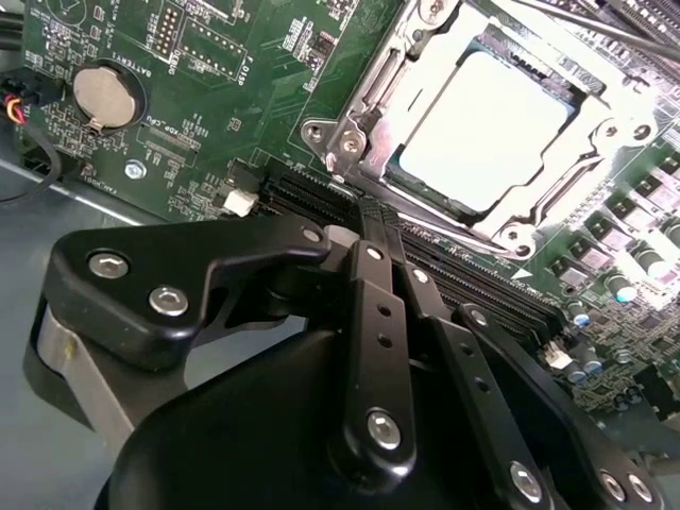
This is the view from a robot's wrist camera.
Input: Which has the larger distance to the camera, the spot at <96, 258> or the spot at <651, 447>?
Output: the spot at <651, 447>
Input: How distant is the spot at <96, 258> from the spot at <114, 333>? (Unit: metres)
Output: 0.014 m
Input: Judging by depth only, is the spot at <668, 187> nearer to the viewer than the spot at <226, 402>?
Output: no
Input: What's the distance from my viewpoint to the spot at <303, 458>? (Unit: metres)
Output: 0.061 m
Input: Depth reading at the spot at <114, 333>? (Unit: metres)
Output: 0.067 m
